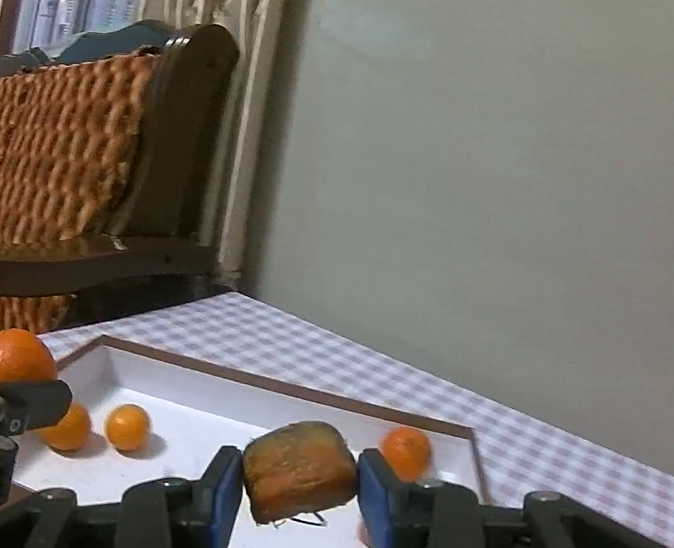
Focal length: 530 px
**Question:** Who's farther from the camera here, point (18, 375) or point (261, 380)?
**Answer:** point (261, 380)

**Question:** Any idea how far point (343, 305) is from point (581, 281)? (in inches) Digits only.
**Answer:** 13.1

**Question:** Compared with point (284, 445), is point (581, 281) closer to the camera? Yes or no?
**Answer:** No

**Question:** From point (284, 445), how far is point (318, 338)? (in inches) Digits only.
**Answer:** 21.3

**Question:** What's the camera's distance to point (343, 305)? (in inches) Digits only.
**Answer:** 29.6

